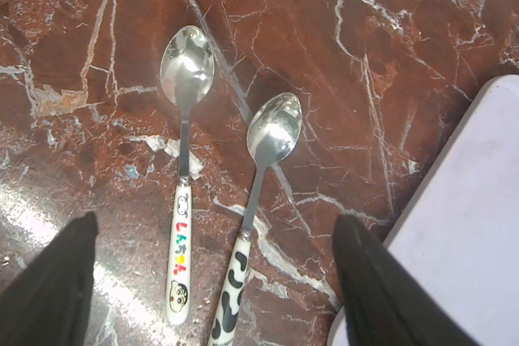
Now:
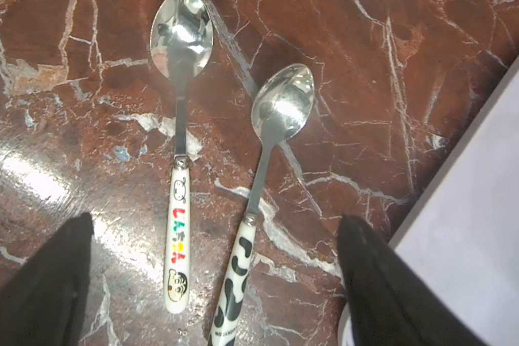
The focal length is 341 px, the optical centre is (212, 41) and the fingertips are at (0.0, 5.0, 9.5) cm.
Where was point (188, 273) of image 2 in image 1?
[188, 285]
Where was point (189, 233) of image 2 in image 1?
[190, 247]
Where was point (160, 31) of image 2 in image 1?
[169, 62]
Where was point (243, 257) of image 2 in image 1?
[239, 270]
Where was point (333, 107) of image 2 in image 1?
[319, 133]
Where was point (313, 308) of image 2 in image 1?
[304, 324]
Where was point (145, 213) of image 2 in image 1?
[150, 227]
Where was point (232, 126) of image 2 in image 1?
[229, 149]
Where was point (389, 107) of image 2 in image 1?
[369, 134]
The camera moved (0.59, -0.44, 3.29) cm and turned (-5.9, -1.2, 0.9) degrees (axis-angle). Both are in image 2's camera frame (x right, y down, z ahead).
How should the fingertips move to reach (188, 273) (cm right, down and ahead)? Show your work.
In image 1: (188, 285)
Lens distortion: small
Corrected for the turn = (188, 285) rotated by (5.9, 1.2, -0.9) degrees = (200, 235)
Shift in y = 235 - 273 = -38 px
Pixels from centre = 235 - 41 = 194 px
Depth = (focal length * move down - pixels from centre * move ahead) / shift = (341 * (-0.44) - 194 * 3.29) / (-38) = (-150.04 - 638.26) / (-38) = -788.3 / (-38) = 20.7 cm
Right of the camera ≈ -1.5 cm
Down from the camera ≈ 13.2 cm
From the fingertips = (right, down, depth) - fingertips = (-1.5, 13.2, 20.7) - (0.0, 5.0, 9.5) = (-1.5, 8.2, 11.2) cm
Between the fingers? no
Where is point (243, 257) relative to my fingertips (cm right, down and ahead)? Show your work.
In image 1: (239, 270)
Lens distortion: small
Corrected for the turn = (239, 270) rotated by (5.9, 1.2, -0.9) degrees = (247, 222)
Shift in y = 222 - 257 = -35 px
Pixels from centre = 222 - 41 = 181 px
Depth = (focal length * move down - pixels from centre * move ahead) / shift = (341 * (-0.44) - 181 * 3.29) / (-35) = (-150.04 - 595.49) / (-35) = -745.53 / (-35) = 21.3 cm
Right of the camera ≈ 1.9 cm
Down from the camera ≈ 12.6 cm
From the fingertips = (right, down, depth) - fingertips = (1.9, 12.6, 21.3) - (0.0, 5.0, 9.5) = (1.9, 7.6, 11.8) cm
Between the fingers? no
